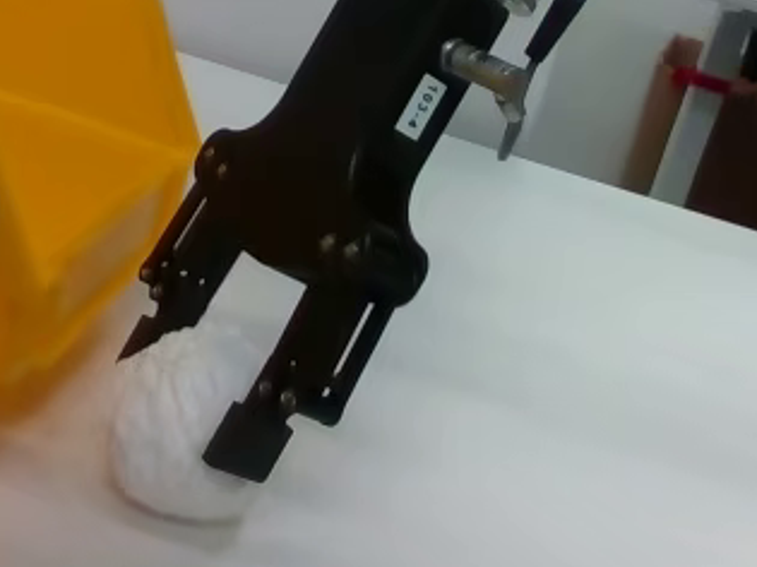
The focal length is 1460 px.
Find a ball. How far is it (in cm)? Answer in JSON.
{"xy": [176, 462], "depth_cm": 40.6}
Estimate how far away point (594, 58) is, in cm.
284.4
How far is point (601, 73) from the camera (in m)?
2.85
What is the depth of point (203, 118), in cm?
73.4
